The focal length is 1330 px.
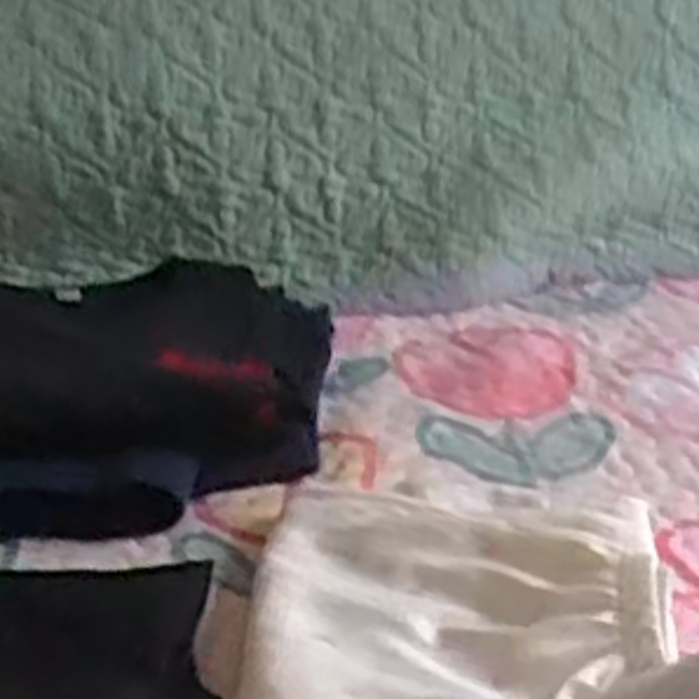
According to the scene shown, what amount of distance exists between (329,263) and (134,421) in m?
0.302

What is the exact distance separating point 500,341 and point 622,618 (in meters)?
0.393

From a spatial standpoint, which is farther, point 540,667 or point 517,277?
point 517,277

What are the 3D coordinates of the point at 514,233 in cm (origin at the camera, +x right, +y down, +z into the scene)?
(13.6, -9.5, 109.0)

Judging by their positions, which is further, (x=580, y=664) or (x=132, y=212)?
(x=132, y=212)

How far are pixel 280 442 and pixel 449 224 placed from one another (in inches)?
12.28

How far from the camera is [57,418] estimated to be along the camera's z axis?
842 mm

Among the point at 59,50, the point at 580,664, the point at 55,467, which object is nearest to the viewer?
the point at 580,664

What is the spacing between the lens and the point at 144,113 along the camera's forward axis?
1.063 metres

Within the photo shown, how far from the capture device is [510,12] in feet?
3.669

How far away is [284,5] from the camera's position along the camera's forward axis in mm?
1080

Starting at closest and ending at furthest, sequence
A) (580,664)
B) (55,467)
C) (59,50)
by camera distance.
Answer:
(580,664) → (55,467) → (59,50)

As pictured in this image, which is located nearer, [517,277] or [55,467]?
[55,467]

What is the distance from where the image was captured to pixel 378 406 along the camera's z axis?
0.942m

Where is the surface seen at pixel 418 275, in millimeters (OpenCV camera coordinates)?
(56, -58, 1067)

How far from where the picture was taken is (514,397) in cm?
95.4

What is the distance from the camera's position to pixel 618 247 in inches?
44.76

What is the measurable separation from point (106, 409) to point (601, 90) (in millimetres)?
525

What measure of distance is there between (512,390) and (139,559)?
316mm

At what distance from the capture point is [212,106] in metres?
1.070

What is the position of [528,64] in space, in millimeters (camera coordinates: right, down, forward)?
(150, -236, 1115)

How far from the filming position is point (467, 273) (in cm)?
107.6

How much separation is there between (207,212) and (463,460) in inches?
13.11
